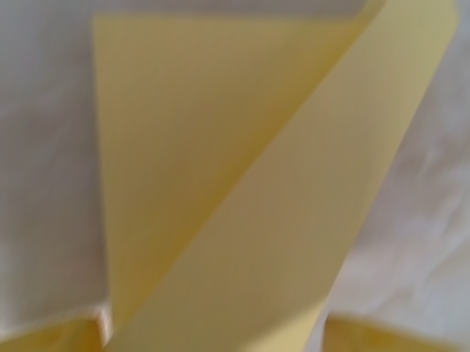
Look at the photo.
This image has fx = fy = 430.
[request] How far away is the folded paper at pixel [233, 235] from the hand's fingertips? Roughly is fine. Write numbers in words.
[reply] one inch
